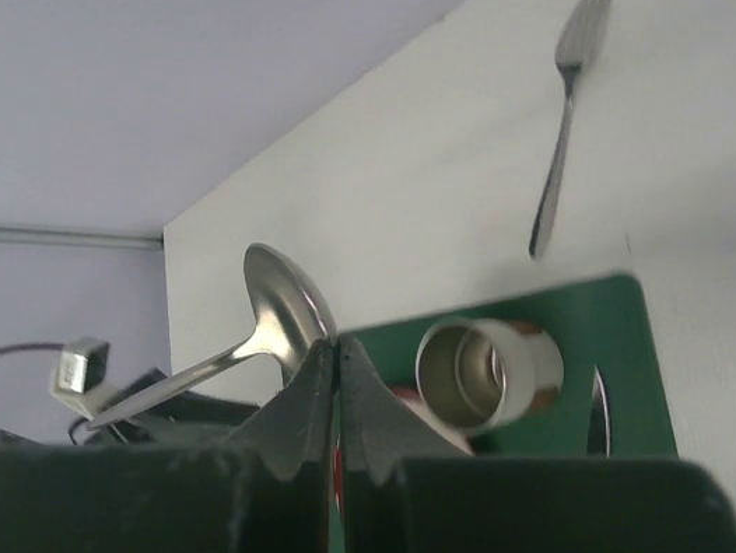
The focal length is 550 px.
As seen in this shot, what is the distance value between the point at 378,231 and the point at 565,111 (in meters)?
0.218

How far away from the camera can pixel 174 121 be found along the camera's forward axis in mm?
629

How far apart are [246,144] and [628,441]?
557mm

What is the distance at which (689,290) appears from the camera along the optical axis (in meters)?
0.346

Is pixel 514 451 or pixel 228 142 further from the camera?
pixel 228 142

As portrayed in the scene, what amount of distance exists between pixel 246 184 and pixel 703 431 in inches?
24.27

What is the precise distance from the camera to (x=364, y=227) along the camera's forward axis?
1.892ft

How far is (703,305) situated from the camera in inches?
13.36

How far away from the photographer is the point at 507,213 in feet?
1.465

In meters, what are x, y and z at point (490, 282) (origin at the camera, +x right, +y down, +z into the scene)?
(0.101, 0.005, 0.456)

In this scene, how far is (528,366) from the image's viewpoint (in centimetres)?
36.4

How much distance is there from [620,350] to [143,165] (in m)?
0.635

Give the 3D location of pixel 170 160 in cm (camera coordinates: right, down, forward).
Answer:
(-26.8, -15.7, 72.8)

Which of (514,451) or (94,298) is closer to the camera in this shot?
(514,451)

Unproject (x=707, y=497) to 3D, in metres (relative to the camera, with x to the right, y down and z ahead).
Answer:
(0.020, 0.013, 0.033)

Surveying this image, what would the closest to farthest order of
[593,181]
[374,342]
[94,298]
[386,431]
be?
[386,431]
[593,181]
[374,342]
[94,298]

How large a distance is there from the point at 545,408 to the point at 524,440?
4.0 cm

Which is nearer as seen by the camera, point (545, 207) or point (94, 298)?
point (545, 207)

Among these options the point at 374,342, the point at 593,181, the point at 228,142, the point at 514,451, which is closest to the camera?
the point at 593,181

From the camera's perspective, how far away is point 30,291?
901 mm

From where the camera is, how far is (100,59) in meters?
0.499

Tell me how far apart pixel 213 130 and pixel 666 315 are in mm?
531

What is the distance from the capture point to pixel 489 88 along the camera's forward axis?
1.519ft
